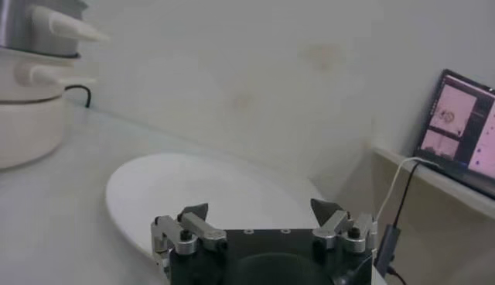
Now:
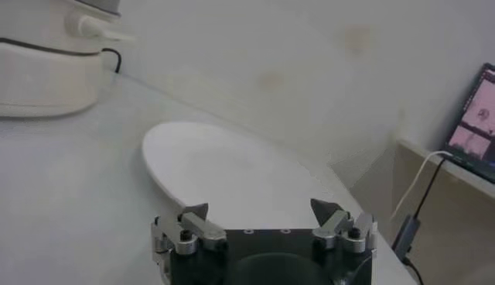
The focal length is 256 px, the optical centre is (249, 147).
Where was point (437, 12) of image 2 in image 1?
[393, 26]
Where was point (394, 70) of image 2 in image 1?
[361, 82]
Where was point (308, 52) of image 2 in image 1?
[277, 72]
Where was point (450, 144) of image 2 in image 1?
[422, 148]
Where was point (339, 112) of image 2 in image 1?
[313, 127]
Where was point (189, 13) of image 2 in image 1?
[156, 44]
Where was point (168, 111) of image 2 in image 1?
[140, 143]
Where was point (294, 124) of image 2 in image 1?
[270, 142]
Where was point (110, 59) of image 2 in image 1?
[78, 95]
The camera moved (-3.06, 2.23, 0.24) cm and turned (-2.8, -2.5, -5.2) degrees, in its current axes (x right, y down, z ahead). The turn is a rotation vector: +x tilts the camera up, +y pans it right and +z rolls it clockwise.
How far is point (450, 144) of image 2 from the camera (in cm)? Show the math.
Match in image 1: (422, 148)
Lens distortion: small
Without the rotation = (422, 148) rotated by (2.8, 2.5, 5.2) degrees = (438, 152)
Parallax in x = 438 − 450 = -12 px
Pixels from centre = 438 − 249 = 189 px
Depth = (focal length × move right − pixels from centre × move ahead) / parallax = (256 × (-3.06) − 189 × 0.24) / (-12) = (-783.36 − 45.36) / (-12) = -828.72 / (-12) = 69.1 cm
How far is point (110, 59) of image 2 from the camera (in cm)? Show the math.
Match in image 1: (78, 95)
Lens distortion: small
Without the rotation = (78, 95) rotated by (2.8, 2.5, 5.2) degrees = (98, 69)
Parallax in x = 98 − 110 = -12 px
Pixels from centre = 98 − 249 = -151 px
Depth = (focal length × move right − pixels from centre × move ahead) / parallax = (256 × (-3.06) − (-151) × 0.24) / (-12) = (-783.36 − (-36.24)) / (-12) = -747.12 / (-12) = 62.3 cm
